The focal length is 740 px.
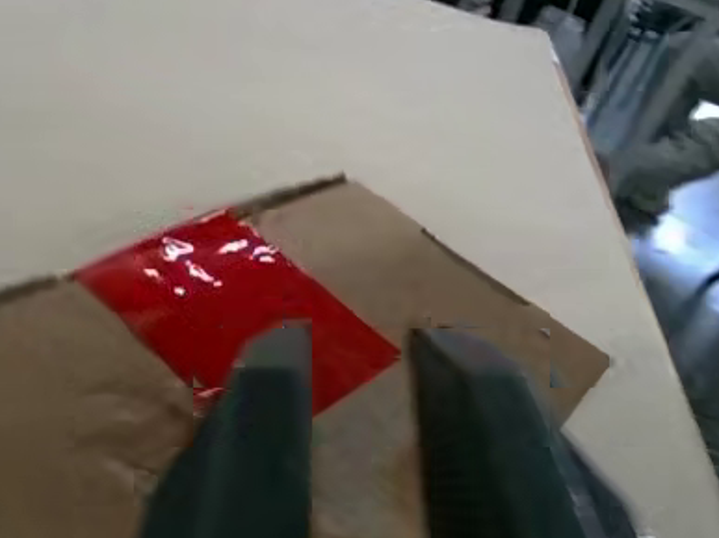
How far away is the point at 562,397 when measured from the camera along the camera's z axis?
15.4 cm

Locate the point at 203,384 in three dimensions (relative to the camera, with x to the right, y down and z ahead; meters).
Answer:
(-0.027, 0.020, 0.127)

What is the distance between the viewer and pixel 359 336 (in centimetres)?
15.0

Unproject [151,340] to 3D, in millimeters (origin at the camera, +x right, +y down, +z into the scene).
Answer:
(-38, 13, 132)

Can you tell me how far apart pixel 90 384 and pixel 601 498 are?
0.09 meters

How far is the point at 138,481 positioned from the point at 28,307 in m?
0.04

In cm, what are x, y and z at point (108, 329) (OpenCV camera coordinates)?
(-4.6, 1.1, 13.2)

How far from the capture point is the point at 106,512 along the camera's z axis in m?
0.10

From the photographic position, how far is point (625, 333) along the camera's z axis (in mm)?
276

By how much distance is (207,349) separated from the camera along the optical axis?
133 millimetres

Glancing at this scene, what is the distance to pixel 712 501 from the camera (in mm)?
219

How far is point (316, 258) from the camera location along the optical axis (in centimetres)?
16.7

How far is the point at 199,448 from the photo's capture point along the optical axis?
2.71 inches

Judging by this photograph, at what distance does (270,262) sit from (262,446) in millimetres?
95

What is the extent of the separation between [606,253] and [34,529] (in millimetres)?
272

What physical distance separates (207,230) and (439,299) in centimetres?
5.5

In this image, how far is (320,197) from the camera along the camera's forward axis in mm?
186
